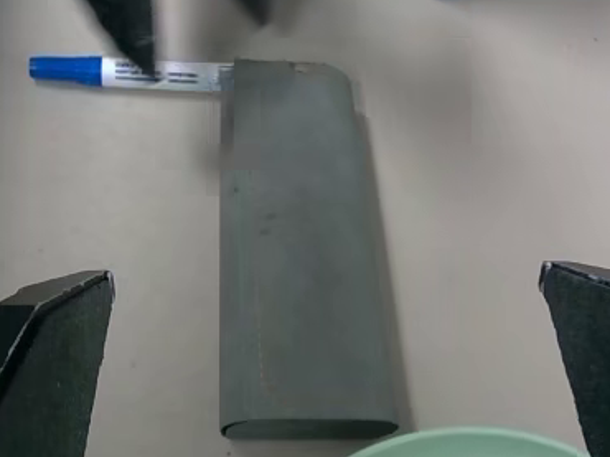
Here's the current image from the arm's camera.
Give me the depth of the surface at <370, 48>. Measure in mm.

Around 301 mm

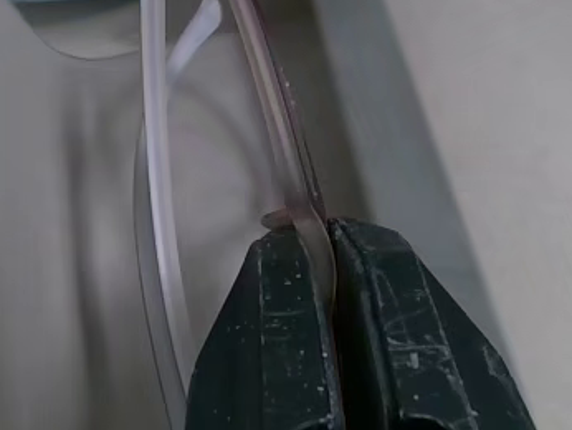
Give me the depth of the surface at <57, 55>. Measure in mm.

Around 155 mm

